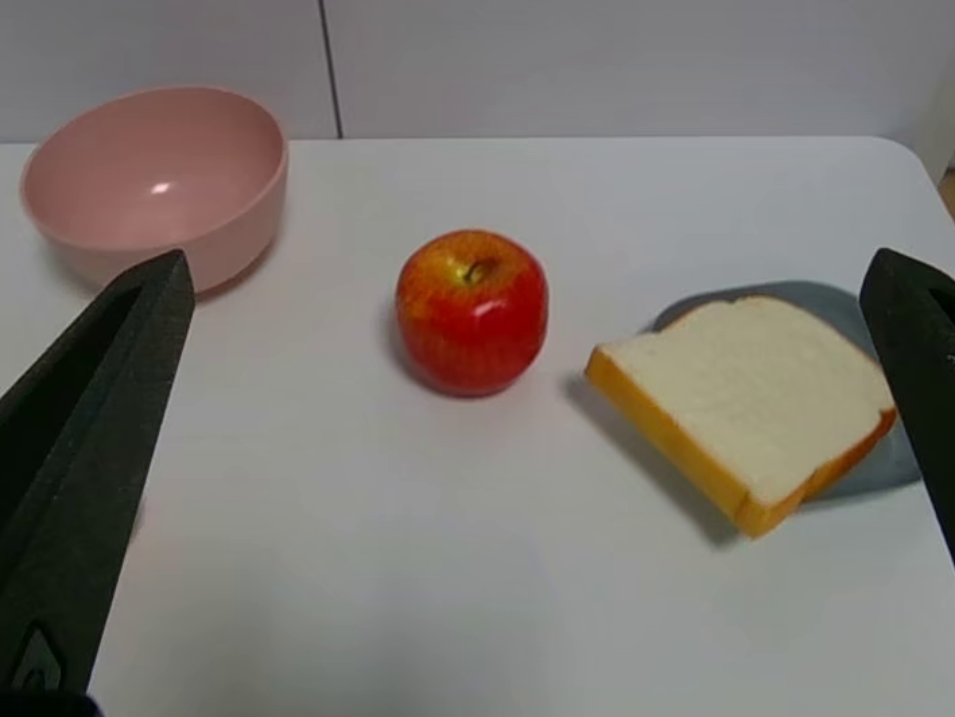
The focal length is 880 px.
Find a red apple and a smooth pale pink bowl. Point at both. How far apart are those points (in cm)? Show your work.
Red apple: pixel (474, 291), depth ≈ 41.8 cm
Smooth pale pink bowl: pixel (156, 177), depth ≈ 57.1 cm
Gap across the image ≈ 21.8 cm
Depth gap = 57.1 - 41.8 = 15.3 cm
Straight-line distance = √(gap across the image² + depth gap²) = √(21.8² + 15.3²) = 26.6 cm
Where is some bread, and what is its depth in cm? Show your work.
Pixel: (749, 388)
Opposite edges: (678, 320), (839, 477)
Span in the image = √((839 - 678)² + (477 - 320)²) = 225 px
Physical span ≈ 10.2 cm
Depth = focal length · physical span / span in the image = 880 · 10.2 / 225 = 39.9 cm
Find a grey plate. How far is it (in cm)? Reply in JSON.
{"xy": [888, 469], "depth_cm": 39.9}
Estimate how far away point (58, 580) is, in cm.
7.8
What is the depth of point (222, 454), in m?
0.44
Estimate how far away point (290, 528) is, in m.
0.41
